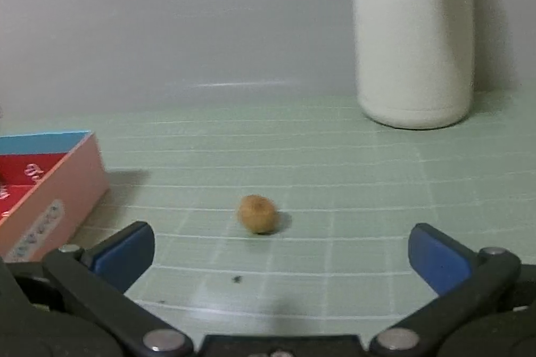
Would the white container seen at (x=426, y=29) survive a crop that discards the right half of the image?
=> no
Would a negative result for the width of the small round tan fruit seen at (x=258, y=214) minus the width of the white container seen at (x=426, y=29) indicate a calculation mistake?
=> no
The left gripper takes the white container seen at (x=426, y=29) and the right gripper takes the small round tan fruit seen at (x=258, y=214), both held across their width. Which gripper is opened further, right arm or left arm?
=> left arm
